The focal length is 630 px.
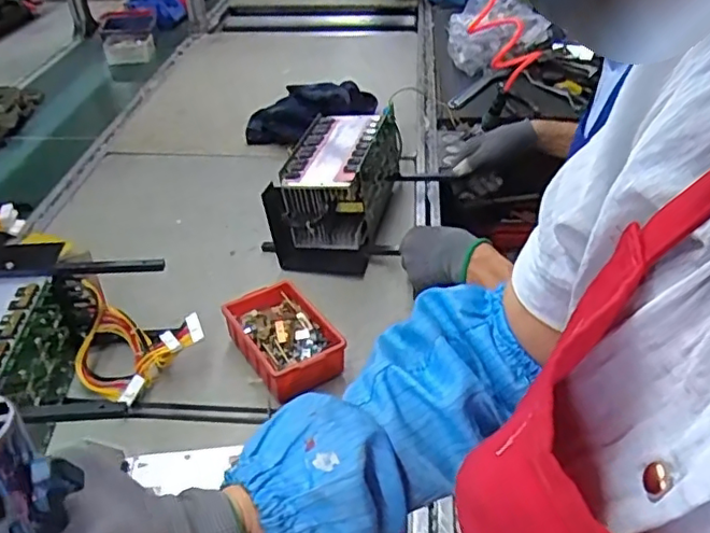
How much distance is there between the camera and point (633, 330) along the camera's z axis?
21.1cm

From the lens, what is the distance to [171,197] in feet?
3.57

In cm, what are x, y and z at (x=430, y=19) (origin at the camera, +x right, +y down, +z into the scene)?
(23.0, -74.8, 190.6)

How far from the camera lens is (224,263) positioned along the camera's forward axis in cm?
92.7

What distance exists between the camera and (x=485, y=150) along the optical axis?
101.2 centimetres

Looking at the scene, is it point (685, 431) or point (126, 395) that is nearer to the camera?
point (685, 431)

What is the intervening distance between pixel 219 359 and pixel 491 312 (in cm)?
49.4

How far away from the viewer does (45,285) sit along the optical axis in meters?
0.71

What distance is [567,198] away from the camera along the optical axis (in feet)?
0.93

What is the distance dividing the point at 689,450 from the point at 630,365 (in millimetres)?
42

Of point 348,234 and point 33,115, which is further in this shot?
point 33,115

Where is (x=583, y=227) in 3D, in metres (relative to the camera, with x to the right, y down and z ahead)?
(0.099, -0.017, 0.271)

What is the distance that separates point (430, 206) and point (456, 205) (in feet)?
1.45

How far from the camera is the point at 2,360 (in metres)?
0.61

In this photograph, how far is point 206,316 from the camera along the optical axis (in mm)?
821

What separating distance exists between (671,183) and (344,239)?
0.69 m

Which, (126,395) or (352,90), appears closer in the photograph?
(126,395)

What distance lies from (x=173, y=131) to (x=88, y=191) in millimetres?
261

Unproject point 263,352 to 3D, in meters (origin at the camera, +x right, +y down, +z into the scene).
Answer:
(-0.107, 0.100, 0.726)

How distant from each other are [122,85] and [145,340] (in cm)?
110.5

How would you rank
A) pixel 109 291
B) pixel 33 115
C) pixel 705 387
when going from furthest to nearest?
pixel 33 115 > pixel 109 291 > pixel 705 387

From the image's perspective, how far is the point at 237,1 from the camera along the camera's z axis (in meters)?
2.35

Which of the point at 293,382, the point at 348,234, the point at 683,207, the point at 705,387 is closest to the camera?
the point at 705,387
